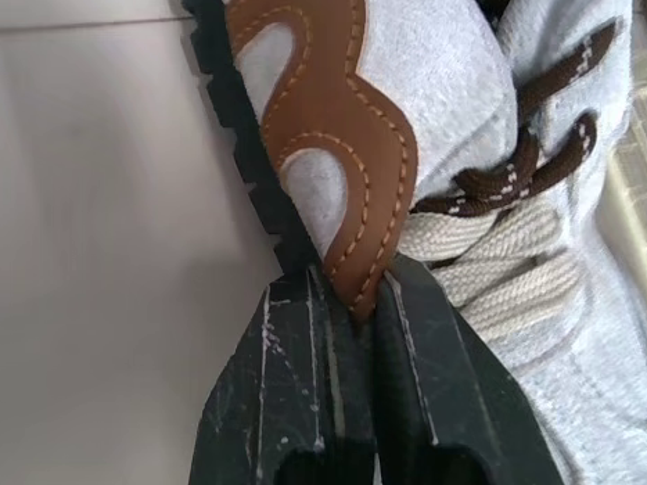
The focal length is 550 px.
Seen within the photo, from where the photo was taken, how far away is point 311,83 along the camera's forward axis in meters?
0.086

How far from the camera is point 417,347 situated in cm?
6.6

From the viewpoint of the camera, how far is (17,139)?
0.313 feet

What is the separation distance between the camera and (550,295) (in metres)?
0.110

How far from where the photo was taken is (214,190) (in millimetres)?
111

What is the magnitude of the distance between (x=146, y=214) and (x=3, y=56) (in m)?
0.039

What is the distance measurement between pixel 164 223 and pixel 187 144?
18 millimetres

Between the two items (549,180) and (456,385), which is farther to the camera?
(549,180)

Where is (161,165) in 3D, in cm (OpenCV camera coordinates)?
(-3.2, -1.5, 10.7)

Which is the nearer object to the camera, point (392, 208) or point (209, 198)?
point (392, 208)

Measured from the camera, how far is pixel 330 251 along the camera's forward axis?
0.263 ft

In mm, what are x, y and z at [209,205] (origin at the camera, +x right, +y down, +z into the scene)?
(-23, -7, 110)

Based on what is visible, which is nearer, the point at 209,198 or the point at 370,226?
the point at 370,226

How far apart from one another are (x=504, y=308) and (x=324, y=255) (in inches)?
1.72

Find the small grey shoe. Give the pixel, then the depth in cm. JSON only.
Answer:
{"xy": [402, 92], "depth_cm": 8.2}

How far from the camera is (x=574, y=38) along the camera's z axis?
0.324 feet

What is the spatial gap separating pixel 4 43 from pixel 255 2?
0.159ft

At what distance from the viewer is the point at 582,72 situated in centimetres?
9.9
